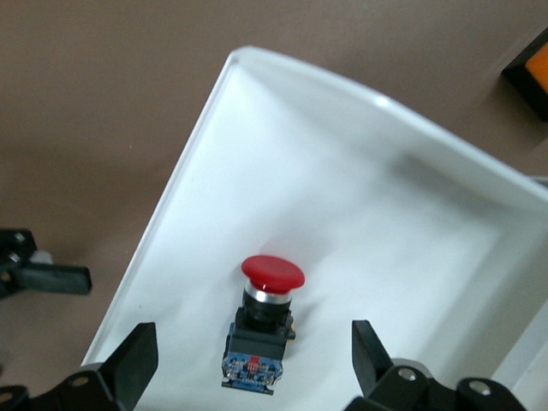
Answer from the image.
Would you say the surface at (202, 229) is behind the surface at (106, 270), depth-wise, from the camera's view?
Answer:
no
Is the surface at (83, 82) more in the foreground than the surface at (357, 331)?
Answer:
no
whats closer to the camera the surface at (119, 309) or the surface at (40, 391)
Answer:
surface at (119, 309)
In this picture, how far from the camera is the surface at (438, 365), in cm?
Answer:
23
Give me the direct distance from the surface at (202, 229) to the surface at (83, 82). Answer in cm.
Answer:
23
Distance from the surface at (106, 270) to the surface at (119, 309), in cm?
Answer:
17
